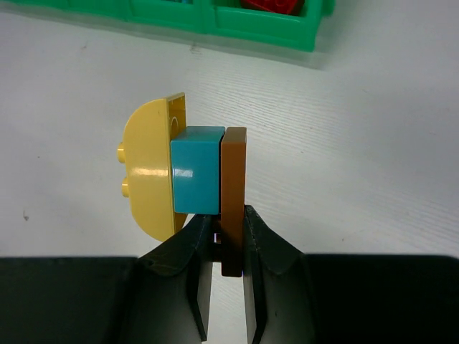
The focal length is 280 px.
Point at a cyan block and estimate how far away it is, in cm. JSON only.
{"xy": [195, 150], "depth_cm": 10.9}
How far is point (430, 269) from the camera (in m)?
0.03
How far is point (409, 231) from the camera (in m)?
0.24
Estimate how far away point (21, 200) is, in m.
0.43
